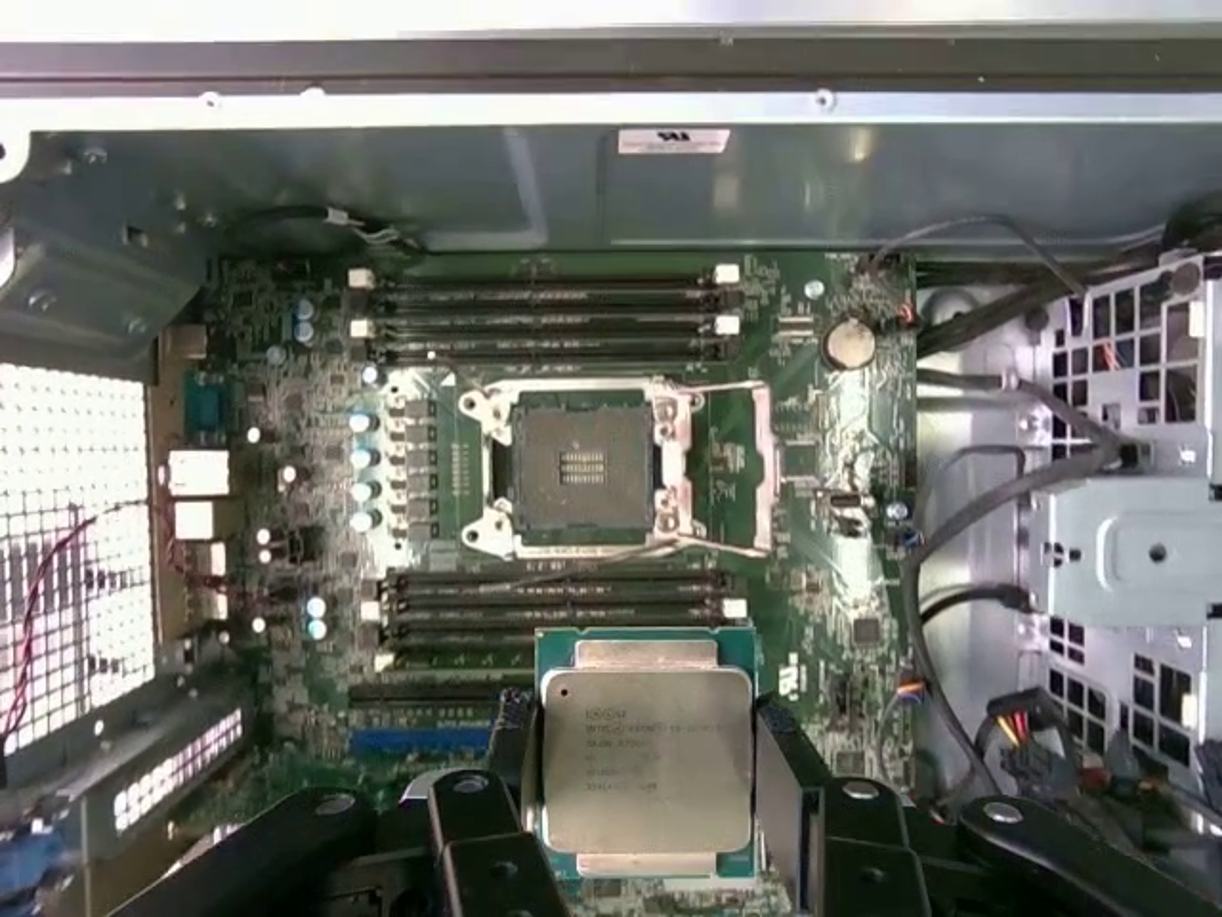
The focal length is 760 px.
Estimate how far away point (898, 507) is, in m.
0.324
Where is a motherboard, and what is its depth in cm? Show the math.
Position in the image: (489, 449)
Edges: (225, 540), (912, 523)
Size in pixels = √((912 - 225)² + (540 - 523)²) = 687 px
Physical size ≈ 29.1 cm
Depth = focal length × physical size / size in pixels = 760 × 29.1 / 687 = 32.2 cm
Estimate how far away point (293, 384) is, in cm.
32.1
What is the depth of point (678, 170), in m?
0.233
